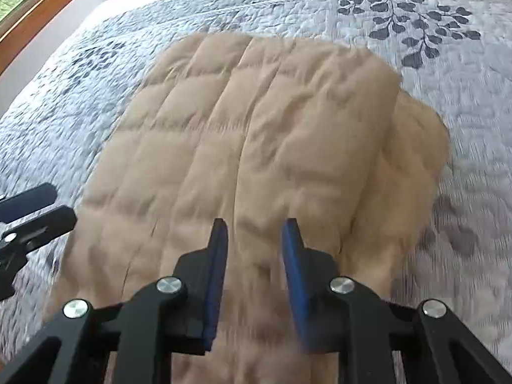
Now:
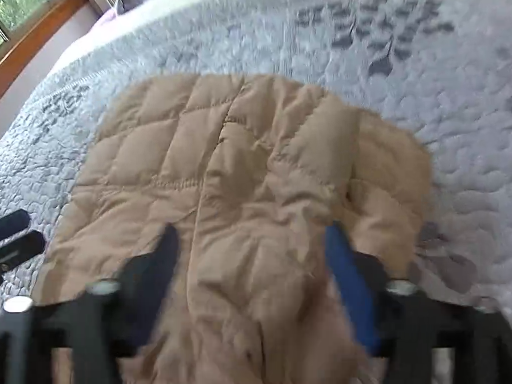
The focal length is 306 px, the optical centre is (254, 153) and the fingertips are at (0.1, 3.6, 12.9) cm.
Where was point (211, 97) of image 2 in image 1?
[263, 55]
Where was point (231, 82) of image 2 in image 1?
[283, 43]
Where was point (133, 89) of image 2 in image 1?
[182, 43]
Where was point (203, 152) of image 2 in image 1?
[251, 104]
